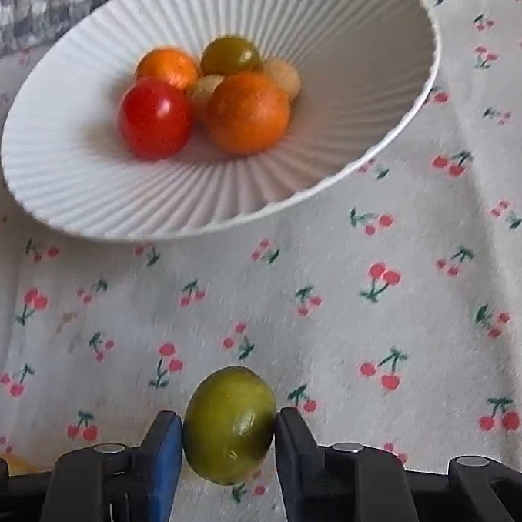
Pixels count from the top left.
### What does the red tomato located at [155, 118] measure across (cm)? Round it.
I'd put it at 3 centimetres.

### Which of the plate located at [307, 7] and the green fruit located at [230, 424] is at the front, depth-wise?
Pretty sure it's the green fruit.

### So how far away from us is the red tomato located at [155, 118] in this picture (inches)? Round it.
10 inches or so.

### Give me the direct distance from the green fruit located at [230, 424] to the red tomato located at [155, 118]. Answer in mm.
Close to 162 millimetres.

